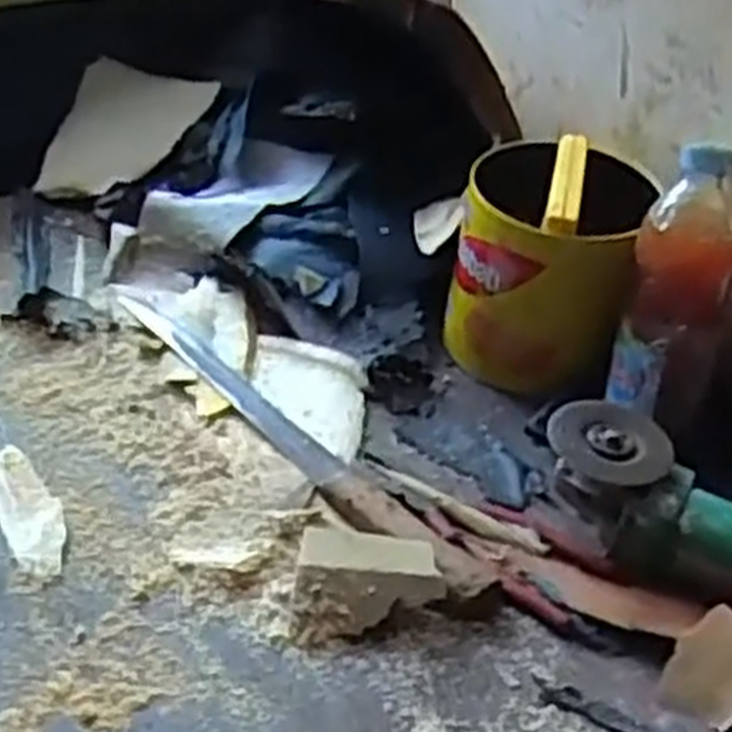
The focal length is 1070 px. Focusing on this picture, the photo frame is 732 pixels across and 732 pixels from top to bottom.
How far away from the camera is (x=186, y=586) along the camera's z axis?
709 mm

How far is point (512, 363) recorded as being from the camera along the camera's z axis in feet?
2.942

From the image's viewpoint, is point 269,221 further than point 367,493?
Yes

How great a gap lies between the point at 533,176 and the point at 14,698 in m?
0.574

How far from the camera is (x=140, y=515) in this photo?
29.85 inches

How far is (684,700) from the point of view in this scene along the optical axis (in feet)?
2.232

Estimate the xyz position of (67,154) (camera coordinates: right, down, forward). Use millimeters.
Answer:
(-341, -242, 1199)

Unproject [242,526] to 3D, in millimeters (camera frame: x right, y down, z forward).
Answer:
(-88, 113, 749)

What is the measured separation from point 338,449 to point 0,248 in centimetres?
41.0

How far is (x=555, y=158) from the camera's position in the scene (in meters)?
0.923

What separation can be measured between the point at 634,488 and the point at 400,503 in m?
0.155

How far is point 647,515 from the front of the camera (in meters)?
0.723

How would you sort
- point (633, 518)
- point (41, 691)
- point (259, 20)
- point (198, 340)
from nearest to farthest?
point (41, 691) → point (633, 518) → point (198, 340) → point (259, 20)

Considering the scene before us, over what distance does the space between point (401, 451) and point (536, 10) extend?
0.443 meters

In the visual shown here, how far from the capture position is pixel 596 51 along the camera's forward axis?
0.939 meters

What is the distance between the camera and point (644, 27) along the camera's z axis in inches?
34.21

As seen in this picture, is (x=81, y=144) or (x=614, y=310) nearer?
(x=614, y=310)

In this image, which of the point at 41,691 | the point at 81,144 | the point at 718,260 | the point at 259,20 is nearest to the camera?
the point at 41,691

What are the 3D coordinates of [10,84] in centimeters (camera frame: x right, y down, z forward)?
(-37.9, -30.1, 111.5)

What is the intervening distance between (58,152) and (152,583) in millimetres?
655

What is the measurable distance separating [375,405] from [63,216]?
400mm

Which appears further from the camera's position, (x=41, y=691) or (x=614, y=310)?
(x=614, y=310)

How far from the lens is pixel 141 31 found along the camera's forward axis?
44.13 inches
